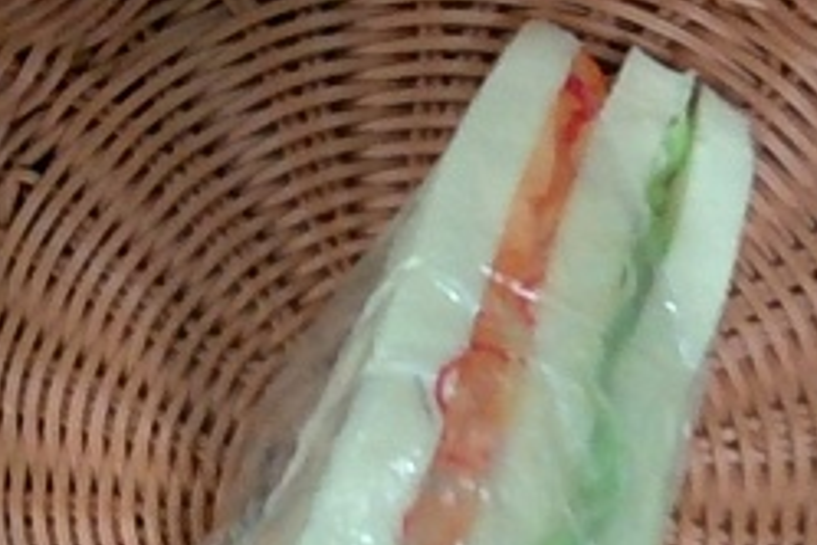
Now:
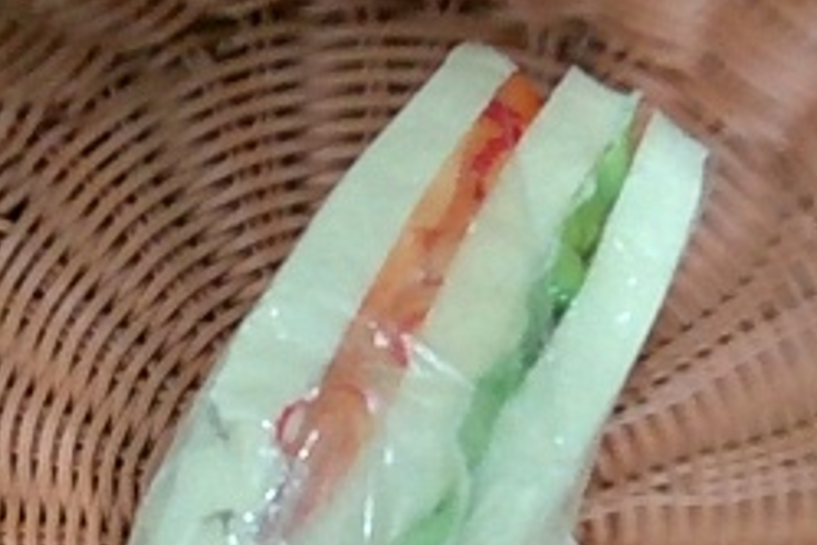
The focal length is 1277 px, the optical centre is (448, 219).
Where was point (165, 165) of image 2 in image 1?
[204, 113]
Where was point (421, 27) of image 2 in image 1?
out of view
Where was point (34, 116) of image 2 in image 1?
[63, 61]
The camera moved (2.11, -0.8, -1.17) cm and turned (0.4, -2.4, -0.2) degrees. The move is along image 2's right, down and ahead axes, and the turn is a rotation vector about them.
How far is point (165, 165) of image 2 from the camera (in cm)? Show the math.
Same point in image 1: (204, 113)
Lens distortion: small
Corrected for the turn = (204, 113) rotated by (-0.4, 2.4, 0.2) degrees = (260, 122)
Parallax in x = 260 − 165 = 95 px
Pixels from centre = 260 − 448 = -188 px
Depth = (focal length × move right − pixels from centre × move ahead) ÷ parallax = (1277 × 2.11 − (-188) × (-1.17)) ÷ 95 = (2694.47 − 219.96) ÷ 95 = 2474.51 ÷ 95 = 26.0 cm
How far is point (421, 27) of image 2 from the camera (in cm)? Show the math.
Same point in image 1: out of view, so can't triangulate
Estimated depth ≈ 25.4 cm
